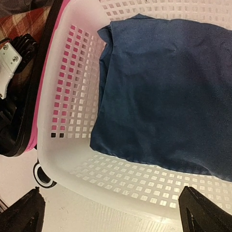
### How far are the pincers' tips from the folded blue cloth at [177, 92]?
16.8cm

